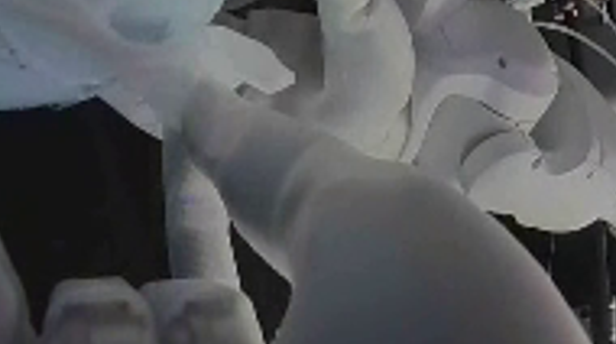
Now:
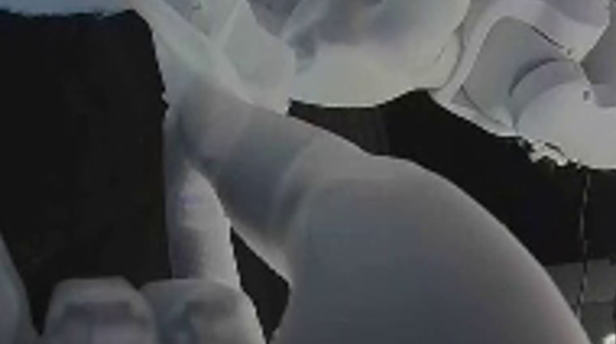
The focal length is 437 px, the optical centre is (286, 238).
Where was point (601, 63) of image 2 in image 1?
[551, 131]
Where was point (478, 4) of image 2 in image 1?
[423, 84]
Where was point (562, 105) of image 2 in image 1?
[513, 175]
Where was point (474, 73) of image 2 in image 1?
[424, 149]
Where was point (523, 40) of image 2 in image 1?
[471, 115]
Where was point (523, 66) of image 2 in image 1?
[472, 140]
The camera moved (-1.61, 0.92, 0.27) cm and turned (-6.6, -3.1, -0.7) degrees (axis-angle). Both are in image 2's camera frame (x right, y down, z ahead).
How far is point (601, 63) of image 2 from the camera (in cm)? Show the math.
Match in image 1: (551, 131)
Lens distortion: too large to triangulate
Estimated depth: about 22.9 cm
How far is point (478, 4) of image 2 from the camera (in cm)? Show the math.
Match in image 1: (423, 84)
Lens distortion: too large to triangulate
Estimated depth: about 21.1 cm
